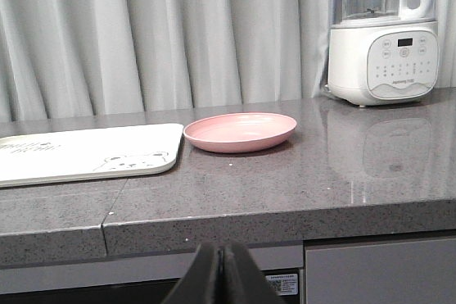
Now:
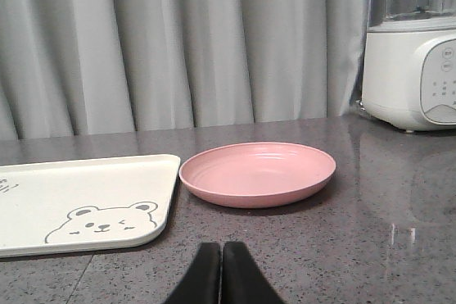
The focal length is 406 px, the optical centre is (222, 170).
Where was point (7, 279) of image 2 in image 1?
[73, 191]
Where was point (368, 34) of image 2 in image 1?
[331, 30]
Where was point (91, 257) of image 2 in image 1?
[126, 180]
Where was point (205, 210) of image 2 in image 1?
[203, 155]
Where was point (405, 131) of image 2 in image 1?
[359, 106]
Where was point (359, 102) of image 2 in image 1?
[327, 86]
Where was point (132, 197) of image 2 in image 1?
[149, 148]
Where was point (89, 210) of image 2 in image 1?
[119, 157]
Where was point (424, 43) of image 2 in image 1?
[368, 37]
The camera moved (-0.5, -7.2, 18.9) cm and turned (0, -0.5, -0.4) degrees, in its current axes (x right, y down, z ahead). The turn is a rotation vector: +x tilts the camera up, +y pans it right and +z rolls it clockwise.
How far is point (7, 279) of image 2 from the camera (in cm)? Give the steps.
In image 1: (73, 191)
Lens distortion: small
With the camera's turn undone = (73, 191) rotated by (0, 0.5, 0.4) degrees = (77, 190)
Parallax in y = 190 - 279 = -89 px
Pixels from centre = 190 - 170 = 20 px
Depth = (focal length * move down - pixels from centre * move ahead) / parallax = (406 * (-7.2) - 20 * 18.9) / (-89) = (-2923.2 - 378) / (-89) = -3301.2 / (-89) = 37.1 cm
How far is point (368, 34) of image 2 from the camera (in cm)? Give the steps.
In image 1: (331, 30)
Lens distortion: small
With the camera's turn undone = (331, 30) rotated by (0, 0.5, 0.4) degrees = (336, 30)
Parallax in x = 336 - 368 = -32 px
Pixels from centre = 336 - 222 = 114 px
Depth = (focal length * move right - pixels from centre * move ahead) / parallax = (406 * (-0.5) - 114 * 18.9) / (-32) = (-203 - 2154.6) / (-32) = -2357.6 / (-32) = 73.7 cm
